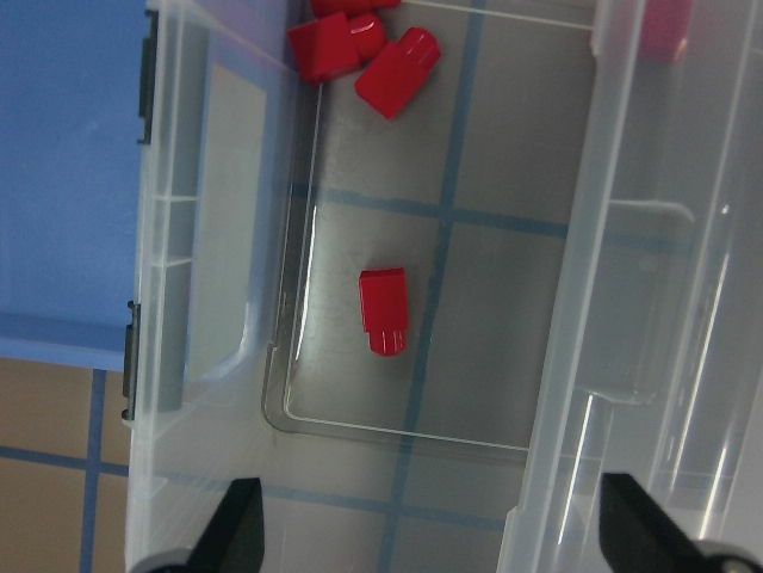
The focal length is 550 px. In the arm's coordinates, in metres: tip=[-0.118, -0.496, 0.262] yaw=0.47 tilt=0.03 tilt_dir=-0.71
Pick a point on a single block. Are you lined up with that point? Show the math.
Single block: at (384, 310)
Going straight down, the gripper lands at: (401, 328)
Offset right in the picture ≈ -0.011 m
Offset up in the picture ≈ 0.011 m
Picture right, in the arm's axes = (cos(yaw), sin(yaw)) = (cos(0.47), sin(0.47)) = (0.892, 0.453)
Picture up, in the arm's axes = (-sin(yaw), cos(yaw)) = (-0.453, 0.892)
Move = offset right × picture right + offset up × picture up = -0.011 × (0.892, 0.453) + 0.011 × (-0.453, 0.892) = (-0.015, 0.005) m
Target = tip + move = (-0.118, -0.496) + (-0.015, 0.005) = (-0.133, -0.491) m
Distance to move = √((-0.015)² + 0.005²) = 0.016 m
Lined up (within 0.02 m)? 0.016 < 0.02, so yes
